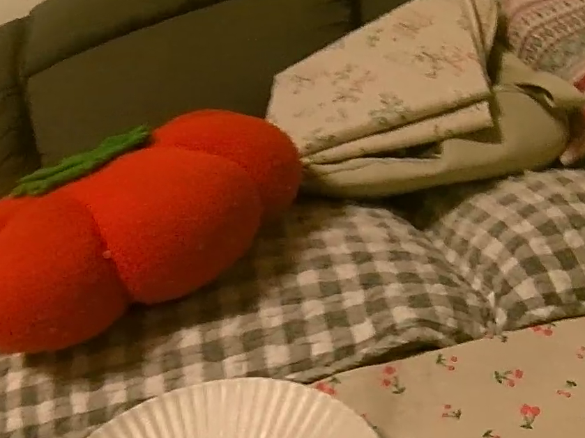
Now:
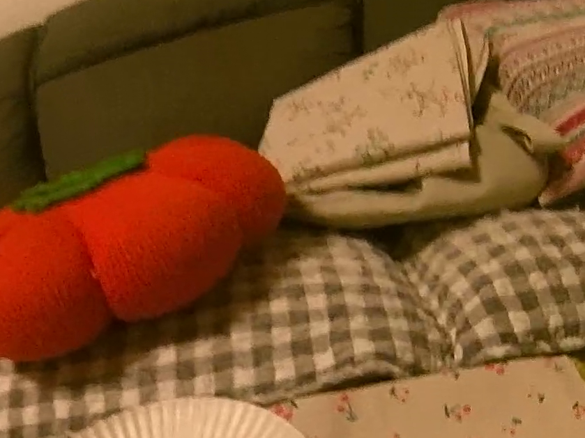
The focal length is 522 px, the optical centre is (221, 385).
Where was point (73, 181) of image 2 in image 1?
[75, 162]
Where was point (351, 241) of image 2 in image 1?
[372, 211]
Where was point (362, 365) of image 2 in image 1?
[405, 333]
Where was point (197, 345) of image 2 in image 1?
[223, 324]
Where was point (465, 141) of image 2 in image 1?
[484, 100]
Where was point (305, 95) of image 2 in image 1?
[308, 66]
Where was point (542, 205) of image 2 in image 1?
[564, 164]
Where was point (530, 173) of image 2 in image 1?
[552, 132]
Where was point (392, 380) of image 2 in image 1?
[437, 348]
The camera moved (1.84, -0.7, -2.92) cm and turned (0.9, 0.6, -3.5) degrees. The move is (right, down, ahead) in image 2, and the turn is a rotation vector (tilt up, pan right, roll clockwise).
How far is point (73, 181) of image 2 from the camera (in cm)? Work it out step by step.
Match in image 1: (75, 162)
Lens distortion: too large to triangulate
Estimated depth: about 46.3 cm
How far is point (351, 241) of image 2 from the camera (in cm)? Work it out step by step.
Match in image 1: (372, 211)
Lens distortion: too large to triangulate
Estimated depth: about 49.8 cm
